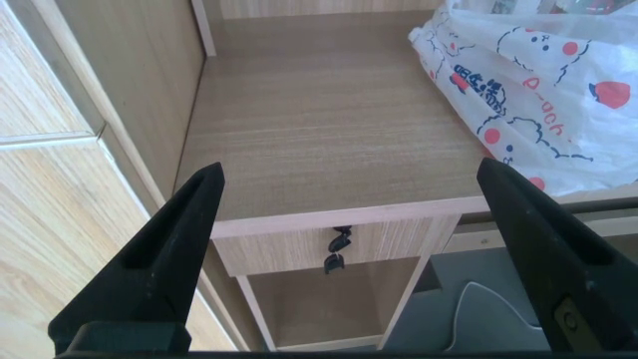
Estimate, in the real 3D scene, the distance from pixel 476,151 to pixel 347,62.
24 centimetres
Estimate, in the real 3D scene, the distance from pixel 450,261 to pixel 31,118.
111 centimetres
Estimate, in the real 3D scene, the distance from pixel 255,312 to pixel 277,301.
27 centimetres
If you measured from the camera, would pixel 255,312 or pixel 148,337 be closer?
pixel 148,337
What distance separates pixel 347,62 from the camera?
51 centimetres
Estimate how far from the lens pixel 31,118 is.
21 centimetres
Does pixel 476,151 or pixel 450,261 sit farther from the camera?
pixel 450,261
